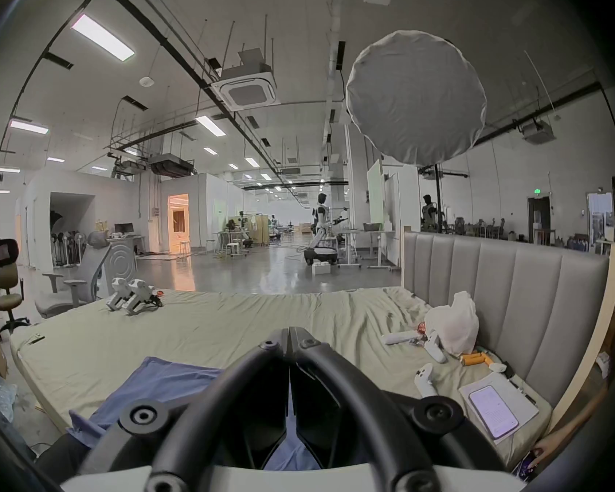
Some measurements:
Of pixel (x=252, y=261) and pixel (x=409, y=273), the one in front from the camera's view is pixel (x=409, y=273).
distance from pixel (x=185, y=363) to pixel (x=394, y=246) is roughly 389cm
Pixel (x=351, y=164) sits 593cm from the camera.
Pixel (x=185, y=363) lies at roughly 51cm from the camera.
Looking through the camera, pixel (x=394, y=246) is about 379cm away.
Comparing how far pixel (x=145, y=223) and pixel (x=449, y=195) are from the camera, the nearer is pixel (x=145, y=223).
